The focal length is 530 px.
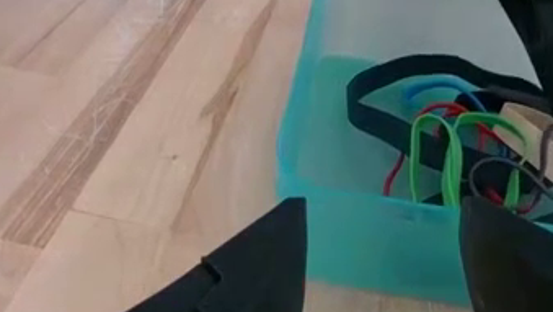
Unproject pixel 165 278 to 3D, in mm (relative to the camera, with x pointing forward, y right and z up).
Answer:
(225, -44, -50)

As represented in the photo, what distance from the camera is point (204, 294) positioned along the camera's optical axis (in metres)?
0.067

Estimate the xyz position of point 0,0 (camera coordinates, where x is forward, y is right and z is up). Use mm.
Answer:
(349, -174, 99)

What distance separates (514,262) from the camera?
7.8 cm

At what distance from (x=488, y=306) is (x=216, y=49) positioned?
0.897 feet

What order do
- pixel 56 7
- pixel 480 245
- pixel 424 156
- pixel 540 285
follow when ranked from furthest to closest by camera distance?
1. pixel 56 7
2. pixel 424 156
3. pixel 480 245
4. pixel 540 285

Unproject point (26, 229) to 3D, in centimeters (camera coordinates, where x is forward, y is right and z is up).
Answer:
(23.5, -10.4, -3.0)

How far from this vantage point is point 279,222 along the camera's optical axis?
92 millimetres

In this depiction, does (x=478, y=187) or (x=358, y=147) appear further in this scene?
(x=358, y=147)

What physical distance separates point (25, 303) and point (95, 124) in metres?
0.098

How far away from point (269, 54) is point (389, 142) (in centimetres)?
11.2

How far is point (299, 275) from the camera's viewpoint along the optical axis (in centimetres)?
9.4

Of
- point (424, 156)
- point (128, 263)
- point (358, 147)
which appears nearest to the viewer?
point (128, 263)

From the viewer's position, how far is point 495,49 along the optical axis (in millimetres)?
324

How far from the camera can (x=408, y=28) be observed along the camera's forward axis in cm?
32.5

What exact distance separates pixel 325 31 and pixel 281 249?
0.869ft

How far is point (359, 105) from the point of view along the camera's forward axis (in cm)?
28.1

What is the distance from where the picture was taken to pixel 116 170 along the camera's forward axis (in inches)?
10.29

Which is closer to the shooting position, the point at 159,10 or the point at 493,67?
the point at 493,67

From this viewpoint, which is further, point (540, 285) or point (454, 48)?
point (454, 48)

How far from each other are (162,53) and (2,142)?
10.3cm

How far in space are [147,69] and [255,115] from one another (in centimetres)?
7.1

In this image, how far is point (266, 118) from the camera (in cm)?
29.7
